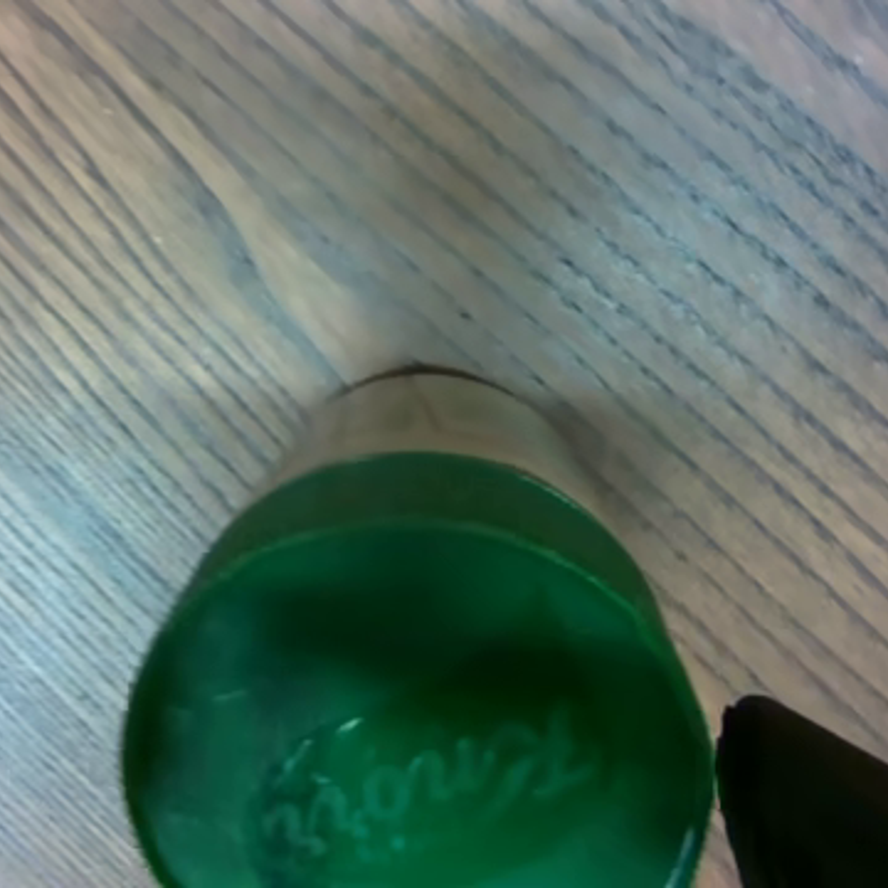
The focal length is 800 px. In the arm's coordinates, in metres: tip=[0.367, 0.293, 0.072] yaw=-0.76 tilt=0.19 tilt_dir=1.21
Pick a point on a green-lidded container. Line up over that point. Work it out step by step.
Green-lidded container: pixel (415, 679)
Spot straight below the gripper: (356, 733)
Gap right in the picture ≈ 0.007 m
Gap up in the picture ≈ 0.015 m
Picture right, in the arm's axes = (cos(yaw), sin(yaw)) = (cos(-0.76), sin(-0.76)) = (0.725, -0.689)
Picture up, in the arm's axes = (-sin(yaw), cos(yaw)) = (0.689, 0.725)
Move = gap right · picture right + gap up · picture up = 0.007 · (0.725, -0.689) + 0.015 · (0.689, 0.725) = (0.015, 0.006) m
Goal = tip + move = (0.367, 0.293) + (0.015, 0.006) = (0.382, 0.299) m
Distance to move = √(0.015² + 0.006²) = 0.016 m
Lined up to begin with (within 0.02 m)? 0.016 < 0.02, so yes
